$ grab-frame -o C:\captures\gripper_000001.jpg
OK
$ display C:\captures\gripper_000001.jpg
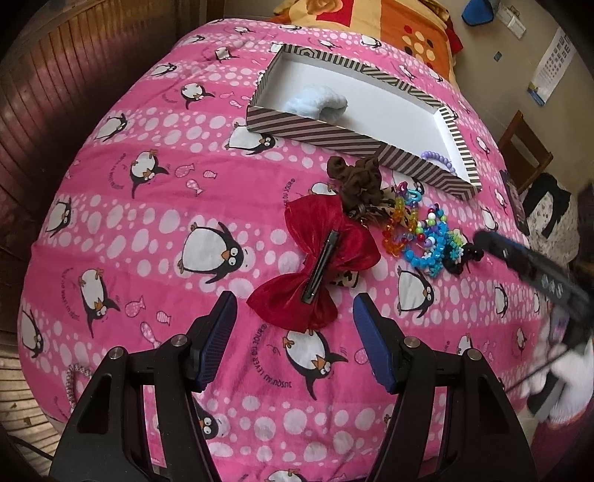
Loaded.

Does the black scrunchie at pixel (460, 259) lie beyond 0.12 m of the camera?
Yes.
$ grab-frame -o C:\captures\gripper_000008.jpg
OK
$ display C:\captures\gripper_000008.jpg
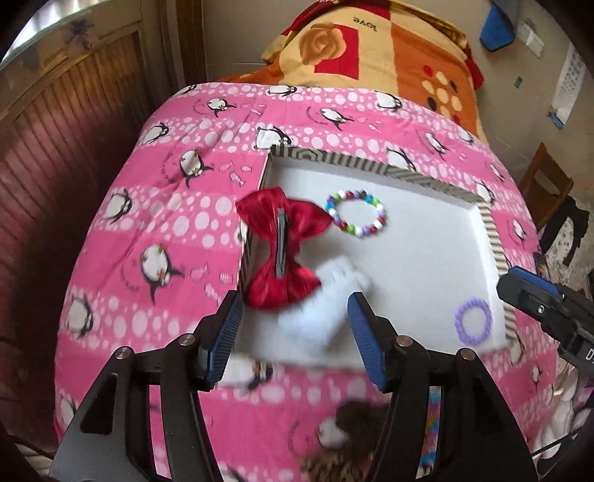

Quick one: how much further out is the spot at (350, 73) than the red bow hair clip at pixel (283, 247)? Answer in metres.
Approx. 0.16 m.
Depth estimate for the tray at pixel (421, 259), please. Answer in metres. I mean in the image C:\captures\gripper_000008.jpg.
Approx. 0.24 m.
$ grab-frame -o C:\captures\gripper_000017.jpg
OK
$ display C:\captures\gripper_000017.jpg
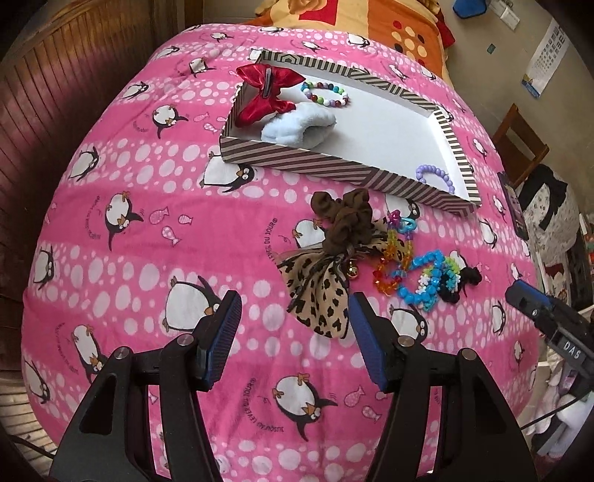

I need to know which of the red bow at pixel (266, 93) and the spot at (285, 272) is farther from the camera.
The red bow at pixel (266, 93).
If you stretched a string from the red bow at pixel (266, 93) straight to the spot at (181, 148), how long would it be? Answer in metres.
Approx. 0.11 m.
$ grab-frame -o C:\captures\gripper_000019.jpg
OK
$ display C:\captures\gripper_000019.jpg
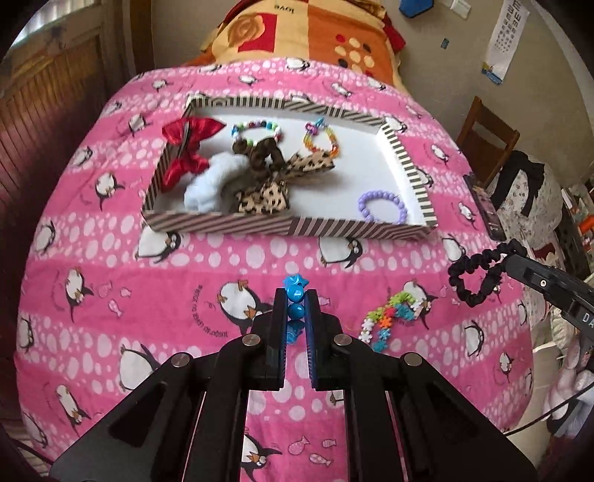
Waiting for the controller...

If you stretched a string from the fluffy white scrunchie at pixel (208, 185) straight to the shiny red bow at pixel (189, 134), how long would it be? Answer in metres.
Approx. 0.08 m.
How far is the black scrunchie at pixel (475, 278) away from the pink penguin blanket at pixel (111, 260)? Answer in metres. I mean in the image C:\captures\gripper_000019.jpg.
Approx. 0.47 m.
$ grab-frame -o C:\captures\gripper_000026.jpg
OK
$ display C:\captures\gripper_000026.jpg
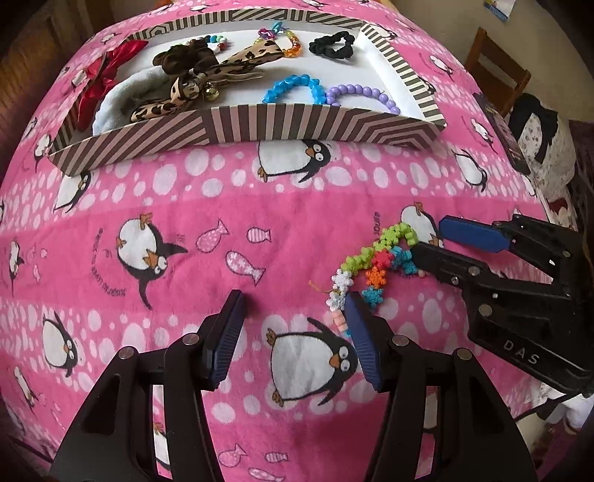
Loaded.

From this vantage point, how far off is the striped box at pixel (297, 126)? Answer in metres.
Approx. 0.14 m.
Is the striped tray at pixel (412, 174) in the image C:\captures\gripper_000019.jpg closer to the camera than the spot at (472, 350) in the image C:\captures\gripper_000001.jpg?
No.
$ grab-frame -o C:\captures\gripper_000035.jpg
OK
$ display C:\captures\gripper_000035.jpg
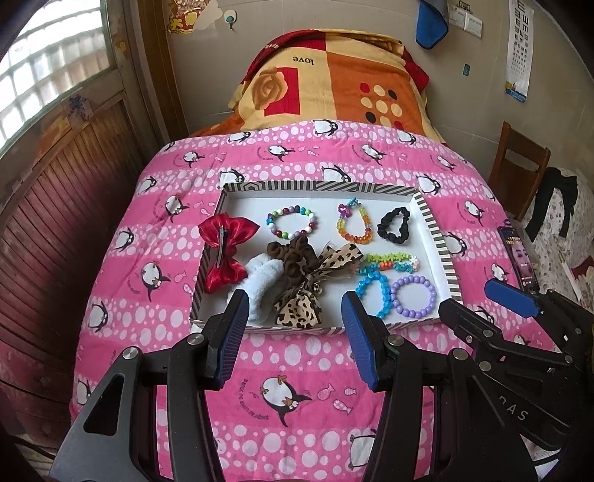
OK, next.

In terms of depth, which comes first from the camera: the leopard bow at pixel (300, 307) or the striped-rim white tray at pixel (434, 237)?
The leopard bow.
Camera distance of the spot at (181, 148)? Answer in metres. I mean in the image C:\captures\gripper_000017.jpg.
Approx. 0.21 m.
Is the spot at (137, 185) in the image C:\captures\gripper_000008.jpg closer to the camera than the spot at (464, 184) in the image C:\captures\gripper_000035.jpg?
Yes.
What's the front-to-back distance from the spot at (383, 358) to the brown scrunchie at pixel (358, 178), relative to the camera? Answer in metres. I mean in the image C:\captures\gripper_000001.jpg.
Approx. 0.10 m.
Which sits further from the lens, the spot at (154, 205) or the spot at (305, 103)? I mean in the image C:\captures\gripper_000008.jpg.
The spot at (305, 103).
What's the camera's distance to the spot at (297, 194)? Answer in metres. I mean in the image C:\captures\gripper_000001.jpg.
Approx. 0.21 m.
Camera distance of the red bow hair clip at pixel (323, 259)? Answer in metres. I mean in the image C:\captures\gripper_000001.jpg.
Approx. 0.16 m.
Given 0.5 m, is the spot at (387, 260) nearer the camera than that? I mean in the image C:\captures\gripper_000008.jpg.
Yes.
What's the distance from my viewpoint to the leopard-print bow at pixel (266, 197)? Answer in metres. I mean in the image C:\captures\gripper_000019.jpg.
Approx. 0.21 m.
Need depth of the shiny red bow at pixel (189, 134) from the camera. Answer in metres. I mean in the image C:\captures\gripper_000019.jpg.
Approx. 0.22 m.
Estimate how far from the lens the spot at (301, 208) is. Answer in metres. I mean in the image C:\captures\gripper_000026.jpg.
Approx. 0.14 m.
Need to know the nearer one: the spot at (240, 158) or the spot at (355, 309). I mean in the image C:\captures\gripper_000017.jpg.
The spot at (355, 309).
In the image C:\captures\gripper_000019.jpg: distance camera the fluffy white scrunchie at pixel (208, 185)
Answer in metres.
Approx. 0.20 m.
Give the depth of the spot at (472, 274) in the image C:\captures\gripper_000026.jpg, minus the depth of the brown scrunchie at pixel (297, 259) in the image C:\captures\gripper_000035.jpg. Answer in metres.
-0.17 m.
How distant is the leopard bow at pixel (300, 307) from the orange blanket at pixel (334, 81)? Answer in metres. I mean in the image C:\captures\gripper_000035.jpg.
Approx. 0.54 m.
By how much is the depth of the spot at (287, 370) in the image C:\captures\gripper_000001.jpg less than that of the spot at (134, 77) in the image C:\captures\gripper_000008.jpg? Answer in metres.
0.16 m.
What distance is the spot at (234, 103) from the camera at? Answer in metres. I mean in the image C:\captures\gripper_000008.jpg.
Approx. 0.32 m.
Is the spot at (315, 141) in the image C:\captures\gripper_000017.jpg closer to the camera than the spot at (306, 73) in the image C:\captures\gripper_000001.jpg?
Yes.
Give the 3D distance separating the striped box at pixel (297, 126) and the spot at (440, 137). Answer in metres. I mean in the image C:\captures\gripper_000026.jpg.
Approx. 0.16 m.
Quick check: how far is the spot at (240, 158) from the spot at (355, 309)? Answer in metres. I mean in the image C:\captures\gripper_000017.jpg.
Approx. 0.17 m.
